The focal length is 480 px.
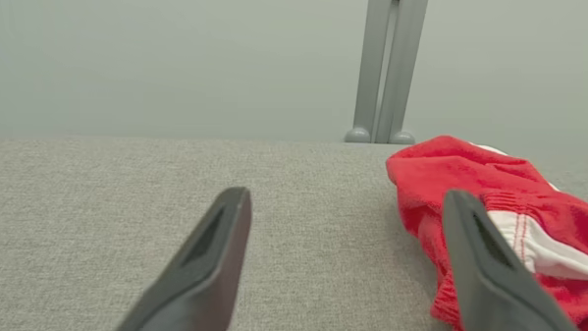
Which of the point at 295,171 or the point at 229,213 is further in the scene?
the point at 295,171

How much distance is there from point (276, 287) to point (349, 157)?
172mm

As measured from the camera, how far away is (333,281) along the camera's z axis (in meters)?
0.263

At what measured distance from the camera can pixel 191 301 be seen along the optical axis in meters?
0.078

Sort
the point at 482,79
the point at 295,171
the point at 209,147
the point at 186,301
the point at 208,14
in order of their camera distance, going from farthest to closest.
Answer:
the point at 482,79 → the point at 208,14 → the point at 209,147 → the point at 295,171 → the point at 186,301

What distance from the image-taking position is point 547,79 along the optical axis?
71.8 centimetres

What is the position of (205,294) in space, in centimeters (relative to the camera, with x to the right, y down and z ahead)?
(-1.4, 2.1, 8.0)

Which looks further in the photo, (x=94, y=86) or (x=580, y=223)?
(x=94, y=86)

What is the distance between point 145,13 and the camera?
25.67 inches

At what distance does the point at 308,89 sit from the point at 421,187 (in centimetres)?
47.5

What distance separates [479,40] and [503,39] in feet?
0.119

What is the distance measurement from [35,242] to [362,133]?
1.779ft

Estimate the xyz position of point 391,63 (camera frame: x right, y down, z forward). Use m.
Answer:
(0.142, -0.149, 0.698)

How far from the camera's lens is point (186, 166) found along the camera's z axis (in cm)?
37.1

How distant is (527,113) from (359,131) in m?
0.272

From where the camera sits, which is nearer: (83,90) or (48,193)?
(48,193)

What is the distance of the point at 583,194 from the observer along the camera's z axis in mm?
366

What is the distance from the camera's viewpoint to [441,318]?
23.5cm

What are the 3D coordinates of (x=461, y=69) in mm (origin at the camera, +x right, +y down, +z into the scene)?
(250, -144, 704)

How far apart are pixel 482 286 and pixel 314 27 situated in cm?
62.9

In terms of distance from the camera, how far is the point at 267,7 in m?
0.655

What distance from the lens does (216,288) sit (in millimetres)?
83

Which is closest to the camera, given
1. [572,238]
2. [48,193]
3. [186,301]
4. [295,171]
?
[186,301]
